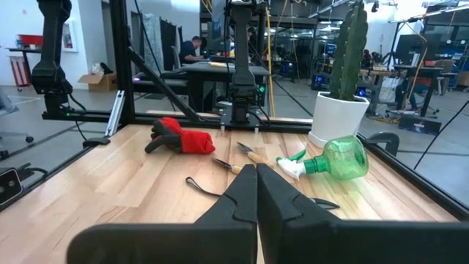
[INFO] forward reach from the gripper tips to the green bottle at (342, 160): 12.5 in
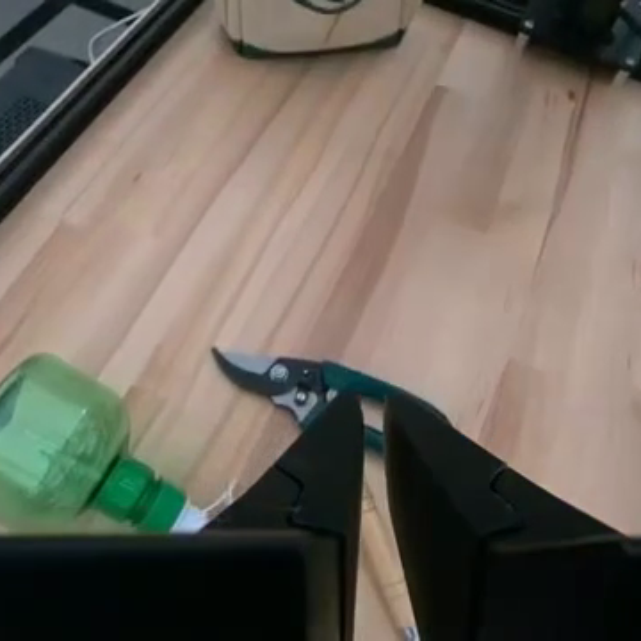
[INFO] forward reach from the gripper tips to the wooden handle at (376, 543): 7.4 in
